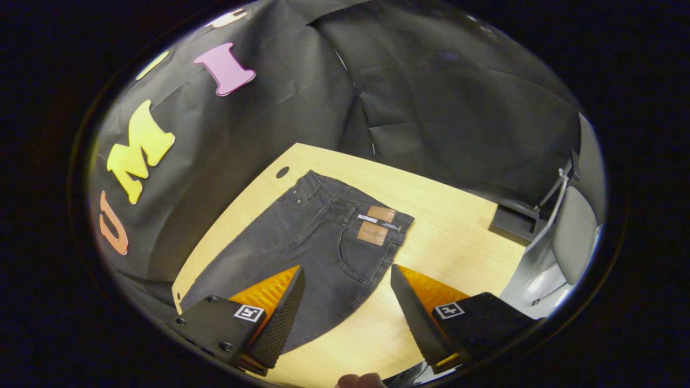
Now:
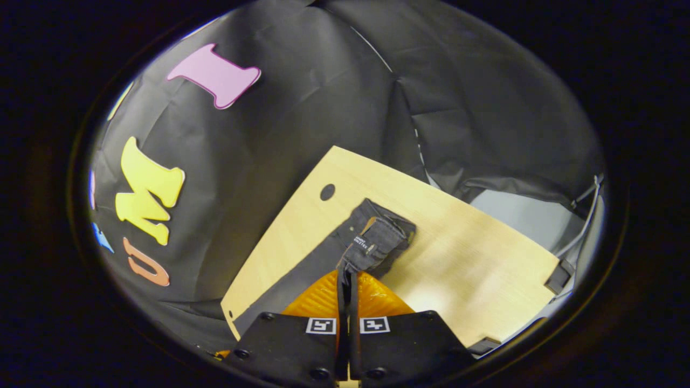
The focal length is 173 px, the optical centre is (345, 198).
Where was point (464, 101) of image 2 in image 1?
[414, 113]
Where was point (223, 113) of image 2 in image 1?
[220, 99]
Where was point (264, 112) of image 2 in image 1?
[249, 105]
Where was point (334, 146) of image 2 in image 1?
[297, 143]
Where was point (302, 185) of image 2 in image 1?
[264, 172]
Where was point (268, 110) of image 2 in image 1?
[252, 104]
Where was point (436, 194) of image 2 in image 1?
[363, 162]
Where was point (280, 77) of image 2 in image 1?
[267, 81]
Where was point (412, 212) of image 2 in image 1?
[342, 174]
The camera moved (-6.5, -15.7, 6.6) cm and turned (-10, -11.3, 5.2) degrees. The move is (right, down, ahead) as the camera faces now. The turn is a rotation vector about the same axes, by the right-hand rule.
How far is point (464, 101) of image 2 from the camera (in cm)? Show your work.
Match in image 1: (414, 113)
Lens distortion: too large to triangulate
Depth by eye ≈ 43.7 cm
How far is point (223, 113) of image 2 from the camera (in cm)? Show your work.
Match in image 1: (220, 99)
Lens distortion: too large to triangulate
Depth by eye ≈ 32.5 cm
